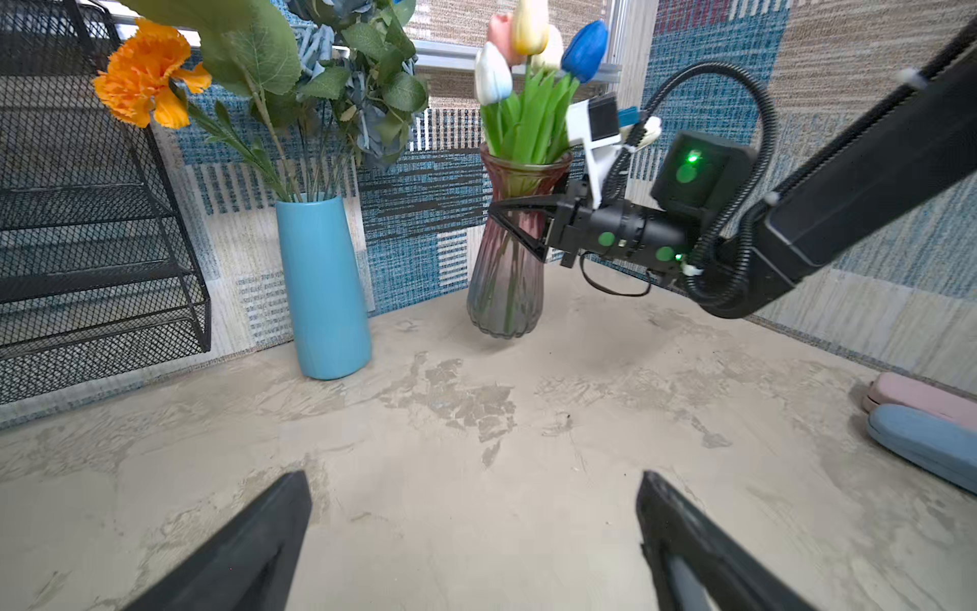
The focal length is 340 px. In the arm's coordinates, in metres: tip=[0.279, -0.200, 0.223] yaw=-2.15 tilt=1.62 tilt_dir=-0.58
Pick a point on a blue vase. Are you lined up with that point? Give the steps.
Blue vase: at (327, 304)
Where the gripper would land if it went straight down: below the image
Offset right in the image ≈ -0.169 m
Offset up in the image ≈ 0.309 m
Image right, in the arm's axes = (cos(yaw), sin(yaw)) = (cos(-2.15), sin(-2.15)) = (-0.547, -0.837)
Image up, in the arm's axes = (-sin(yaw), cos(yaw)) = (0.837, -0.547)
Move = offset right × image right + offset up × image up = -0.169 × (-0.547, -0.837) + 0.309 × (0.837, -0.547) = (0.351, -0.028) m
Goal = tip + move = (0.279, -0.200) + (0.351, -0.028) = (0.630, -0.228) m
Length of the move = √(0.351² + (-0.028)²) = 0.352 m
Lined up (within 0.02 m)? 0.352 ≥ 0.02, so no
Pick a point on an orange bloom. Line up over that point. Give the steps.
Orange bloom: at (147, 60)
Where the gripper would land if it went straight down: below the image
Offset right in the image ≈ -0.228 m
Offset up in the image ≈ 0.224 m
Image right, in the arm's axes = (cos(yaw), sin(yaw)) = (cos(-2.15), sin(-2.15)) = (-0.547, -0.837)
Image up, in the arm's axes = (-sin(yaw), cos(yaw)) = (0.837, -0.547)
Move = offset right × image right + offset up × image up = -0.228 × (-0.547, -0.837) + 0.224 × (0.837, -0.547) = (0.312, 0.068) m
Goal = tip + move = (0.279, -0.200) + (0.312, 0.068) = (0.591, -0.132) m
Length of the move = √(0.312² + 0.068²) = 0.319 m
Already lined up (within 0.02 m)? 0.319 ≥ 0.02, so no
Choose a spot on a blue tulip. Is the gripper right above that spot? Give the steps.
Blue tulip: at (588, 45)
Where the gripper would land if it went straight down: below the image
Offset right in the image ≈ 0.102 m
Offset up in the image ≈ 0.269 m
Image right, in the arm's axes = (cos(yaw), sin(yaw)) = (cos(-2.15), sin(-2.15)) = (-0.547, -0.837)
Image up, in the arm's axes = (-sin(yaw), cos(yaw)) = (0.837, -0.547)
Move = offset right × image right + offset up × image up = 0.102 × (-0.547, -0.837) + 0.269 × (0.837, -0.547) = (0.169, -0.233) m
Goal = tip + move = (0.279, -0.200) + (0.169, -0.233) = (0.448, -0.433) m
Length of the move = √(0.169² + (-0.233)²) = 0.288 m
Lined up (within 0.02 m)? 0.288 ≥ 0.02, so no
